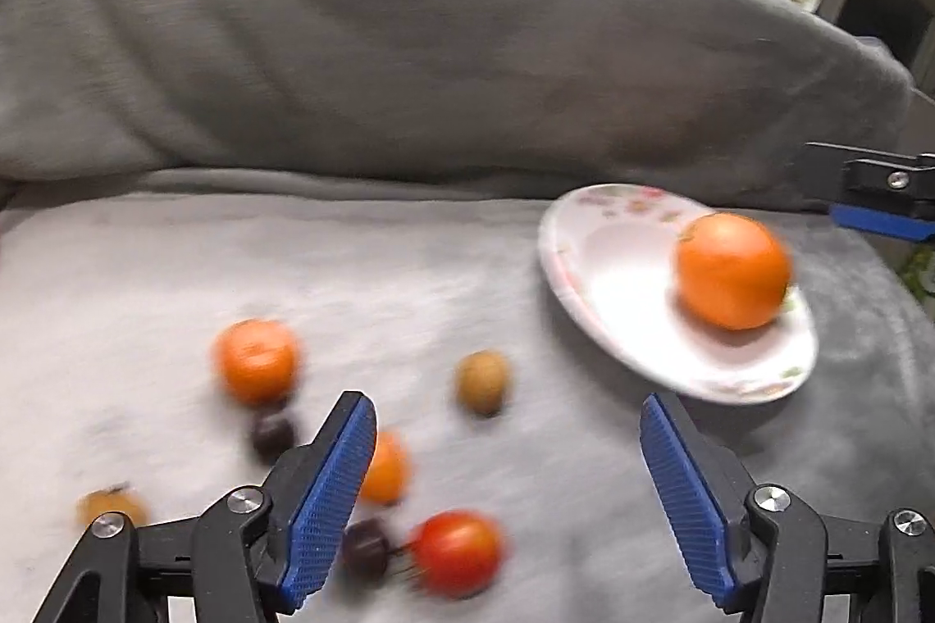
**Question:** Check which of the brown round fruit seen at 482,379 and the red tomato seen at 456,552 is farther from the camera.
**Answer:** brown round fruit

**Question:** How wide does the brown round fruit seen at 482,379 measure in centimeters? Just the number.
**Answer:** 2.5

